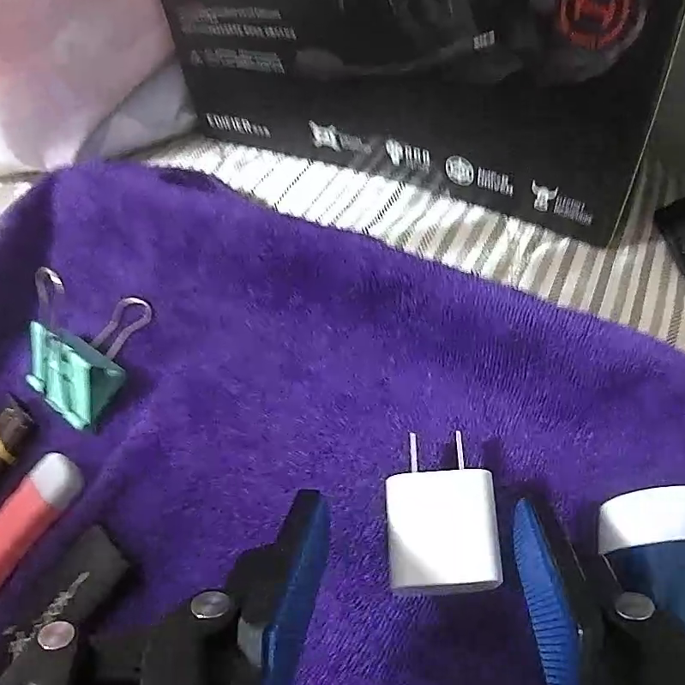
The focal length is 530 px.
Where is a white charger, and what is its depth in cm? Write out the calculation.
Pixel: (442, 516)
Endpoints: (387, 516), (495, 509)
Size in pixels = sqrt((495 - 387)**2 + (516 - 509)**2) = 108 px
Real size ~ 2.6 cm
Distance from the camera = focal length * real size / size in pixels = 530 * 2.6 / 108 = 12.8 cm
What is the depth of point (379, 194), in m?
0.219
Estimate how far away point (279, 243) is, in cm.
16.1
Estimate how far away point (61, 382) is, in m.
0.156
